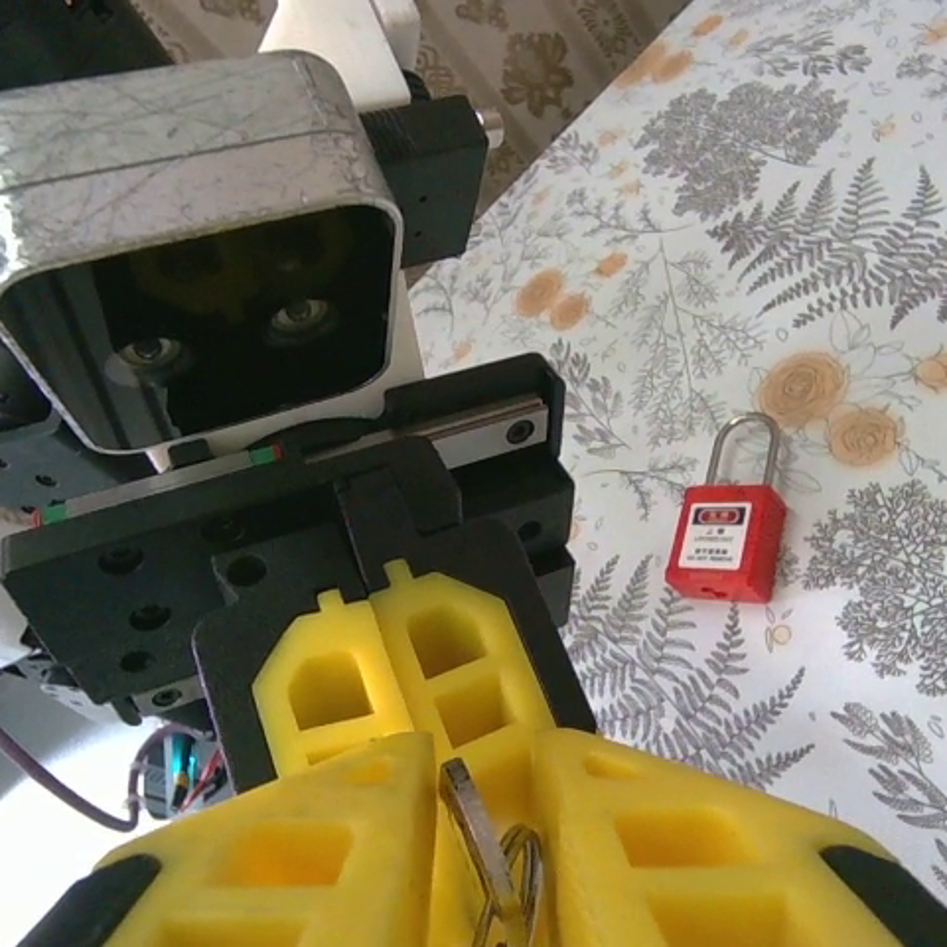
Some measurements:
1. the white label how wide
2.5 cm.
